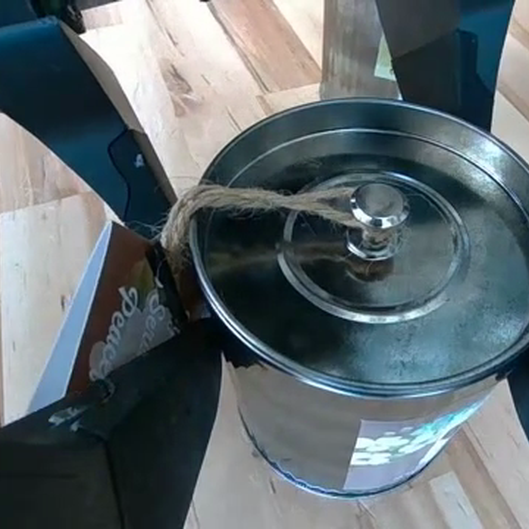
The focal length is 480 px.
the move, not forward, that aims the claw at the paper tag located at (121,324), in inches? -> 1.9 inches to the left, then 0.6 inches up
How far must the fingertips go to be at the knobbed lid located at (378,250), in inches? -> around 1.0 inches
